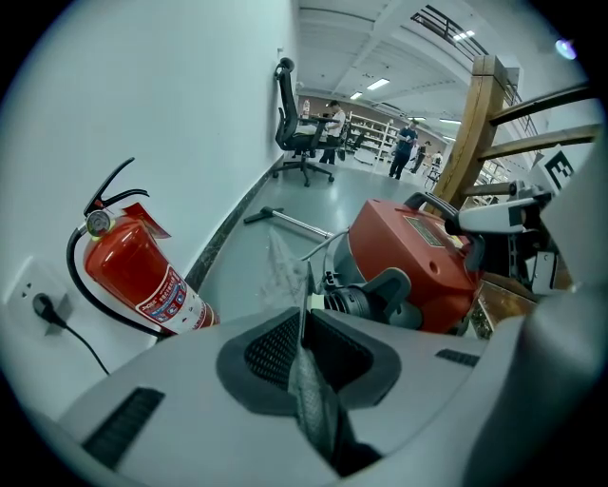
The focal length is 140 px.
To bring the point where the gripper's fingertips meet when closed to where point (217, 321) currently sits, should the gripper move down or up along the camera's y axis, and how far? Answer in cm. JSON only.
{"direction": "down", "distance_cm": 20.1}

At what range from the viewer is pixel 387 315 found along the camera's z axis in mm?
113

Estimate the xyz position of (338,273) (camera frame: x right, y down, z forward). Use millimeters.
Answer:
(54, 50, 216)

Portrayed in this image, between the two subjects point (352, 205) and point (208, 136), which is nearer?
point (208, 136)

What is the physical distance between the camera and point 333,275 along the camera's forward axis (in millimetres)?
212

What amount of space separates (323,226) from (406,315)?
79.2 centimetres

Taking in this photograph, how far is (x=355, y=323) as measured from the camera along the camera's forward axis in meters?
0.078

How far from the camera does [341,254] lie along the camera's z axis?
22.1 cm

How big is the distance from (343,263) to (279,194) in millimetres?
1076

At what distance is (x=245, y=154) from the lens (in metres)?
0.777

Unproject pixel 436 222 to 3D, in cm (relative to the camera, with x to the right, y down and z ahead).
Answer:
(23.3, -3.4, 19.8)

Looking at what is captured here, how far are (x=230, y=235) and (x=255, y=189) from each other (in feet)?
1.643

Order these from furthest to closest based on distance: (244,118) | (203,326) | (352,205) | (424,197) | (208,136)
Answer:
(352,205)
(244,118)
(208,136)
(203,326)
(424,197)

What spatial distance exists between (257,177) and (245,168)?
28.0 cm

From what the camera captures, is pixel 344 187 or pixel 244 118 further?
pixel 344 187

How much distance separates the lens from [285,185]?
52.69 inches

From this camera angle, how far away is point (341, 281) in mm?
208

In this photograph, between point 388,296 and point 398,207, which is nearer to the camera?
point 388,296

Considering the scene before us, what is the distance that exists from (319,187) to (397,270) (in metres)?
1.409

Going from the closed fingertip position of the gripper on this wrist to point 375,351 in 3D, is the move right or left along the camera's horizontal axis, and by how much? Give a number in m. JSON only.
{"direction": "right", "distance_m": 0.026}

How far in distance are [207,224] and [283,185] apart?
36.55 inches

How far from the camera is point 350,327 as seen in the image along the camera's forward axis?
0.074 m

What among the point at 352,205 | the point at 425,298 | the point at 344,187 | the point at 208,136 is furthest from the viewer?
the point at 344,187

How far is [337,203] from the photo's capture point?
1183 millimetres

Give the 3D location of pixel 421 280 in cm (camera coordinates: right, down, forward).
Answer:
(10.6, 3.5, 10.6)

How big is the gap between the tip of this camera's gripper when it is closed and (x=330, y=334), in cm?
3.0

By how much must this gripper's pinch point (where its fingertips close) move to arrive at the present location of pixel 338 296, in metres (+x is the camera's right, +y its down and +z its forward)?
(0.027, 0.002, 0.026)
